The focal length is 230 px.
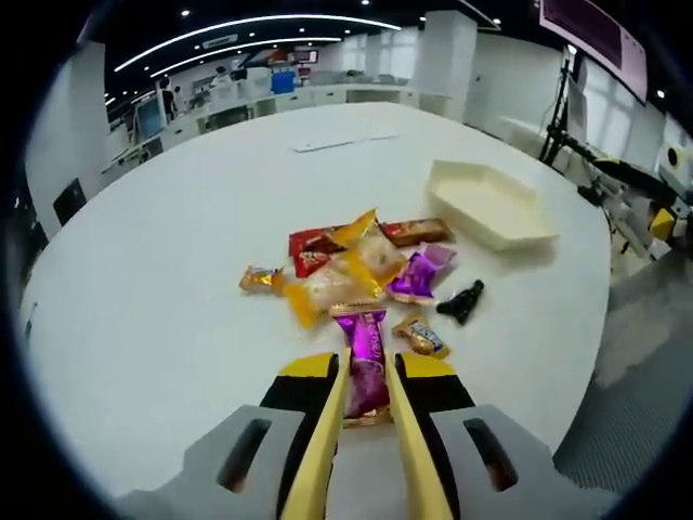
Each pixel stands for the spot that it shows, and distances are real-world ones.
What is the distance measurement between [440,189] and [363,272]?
0.21 m

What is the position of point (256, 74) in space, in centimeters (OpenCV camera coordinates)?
(-105.5, -177.7, 151.1)

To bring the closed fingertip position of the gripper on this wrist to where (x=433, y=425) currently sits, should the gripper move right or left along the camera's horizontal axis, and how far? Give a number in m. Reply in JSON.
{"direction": "right", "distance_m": 0.023}

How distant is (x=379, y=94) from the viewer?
2.58 meters

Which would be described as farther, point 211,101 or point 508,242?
point 211,101

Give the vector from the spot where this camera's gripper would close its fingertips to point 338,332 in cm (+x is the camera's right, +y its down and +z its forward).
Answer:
(-1.7, 0.7, 4.3)

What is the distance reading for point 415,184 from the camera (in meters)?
0.34

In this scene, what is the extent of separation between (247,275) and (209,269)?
2.37 inches

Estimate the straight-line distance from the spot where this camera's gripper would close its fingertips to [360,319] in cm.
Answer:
2.8

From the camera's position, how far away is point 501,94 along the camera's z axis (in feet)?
9.71

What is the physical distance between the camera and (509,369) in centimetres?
14.1

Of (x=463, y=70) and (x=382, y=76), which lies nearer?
(x=463, y=70)

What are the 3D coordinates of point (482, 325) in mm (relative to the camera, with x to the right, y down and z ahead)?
(102, 59, 172)

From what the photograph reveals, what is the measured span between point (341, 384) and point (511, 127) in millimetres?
2413

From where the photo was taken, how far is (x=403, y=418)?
58 mm

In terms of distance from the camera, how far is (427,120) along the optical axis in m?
0.74

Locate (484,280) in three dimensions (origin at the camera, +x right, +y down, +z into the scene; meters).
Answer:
(0.121, 0.024, 0.207)

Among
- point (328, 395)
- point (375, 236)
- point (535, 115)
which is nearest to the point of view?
point (328, 395)

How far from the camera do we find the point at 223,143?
531 mm

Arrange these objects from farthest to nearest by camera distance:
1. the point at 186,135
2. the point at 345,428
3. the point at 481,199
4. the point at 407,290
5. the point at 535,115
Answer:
the point at 535,115, the point at 186,135, the point at 481,199, the point at 407,290, the point at 345,428

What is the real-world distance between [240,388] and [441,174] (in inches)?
14.99

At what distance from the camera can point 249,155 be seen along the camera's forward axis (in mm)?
432

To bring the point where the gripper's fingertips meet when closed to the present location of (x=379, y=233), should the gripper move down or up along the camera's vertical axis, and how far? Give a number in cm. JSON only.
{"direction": "up", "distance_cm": 7.1}

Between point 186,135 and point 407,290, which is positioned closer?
point 407,290

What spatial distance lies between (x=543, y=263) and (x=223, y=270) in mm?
374

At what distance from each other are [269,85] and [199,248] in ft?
7.77

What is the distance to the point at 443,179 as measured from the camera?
0.34 meters
